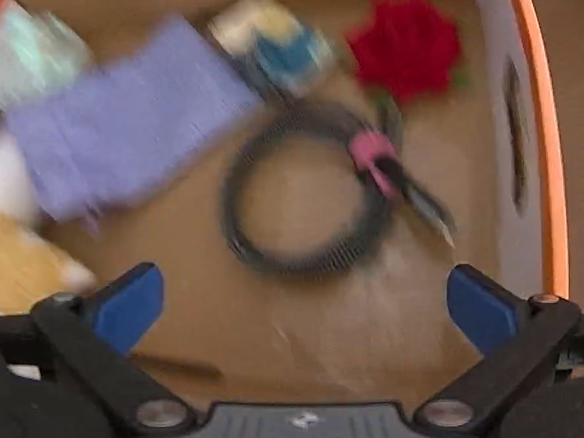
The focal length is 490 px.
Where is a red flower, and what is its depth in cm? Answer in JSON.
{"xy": [409, 53], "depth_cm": 22.8}
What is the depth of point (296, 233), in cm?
23.2
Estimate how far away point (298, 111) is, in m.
0.255
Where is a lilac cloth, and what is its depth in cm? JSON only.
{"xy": [103, 141], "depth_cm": 26.5}
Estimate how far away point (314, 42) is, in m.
0.265
